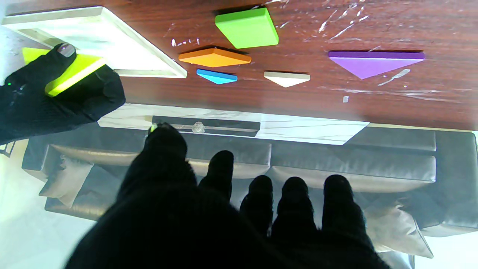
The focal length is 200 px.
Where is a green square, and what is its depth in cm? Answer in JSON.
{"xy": [246, 26], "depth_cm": 18.6}
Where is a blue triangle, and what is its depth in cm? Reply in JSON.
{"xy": [219, 77], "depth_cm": 32.8}
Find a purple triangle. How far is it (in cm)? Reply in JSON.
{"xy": [367, 64], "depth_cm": 23.5}
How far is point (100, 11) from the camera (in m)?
0.192
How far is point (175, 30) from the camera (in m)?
0.220
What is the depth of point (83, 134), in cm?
77.2
